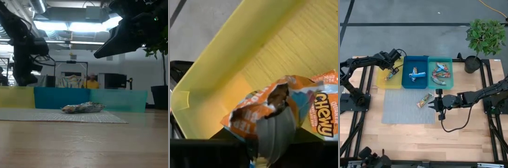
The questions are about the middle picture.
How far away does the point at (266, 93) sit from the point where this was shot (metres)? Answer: Estimated at 0.072 metres.
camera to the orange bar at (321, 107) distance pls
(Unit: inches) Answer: It's about 5.0 inches away.
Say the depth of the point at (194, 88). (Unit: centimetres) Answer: About 15.3 centimetres.
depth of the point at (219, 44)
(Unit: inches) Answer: Roughly 4.8 inches from the viewpoint.
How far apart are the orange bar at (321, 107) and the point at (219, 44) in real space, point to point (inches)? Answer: They're about 3.9 inches apart.
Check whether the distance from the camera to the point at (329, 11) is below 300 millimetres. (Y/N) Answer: Y.
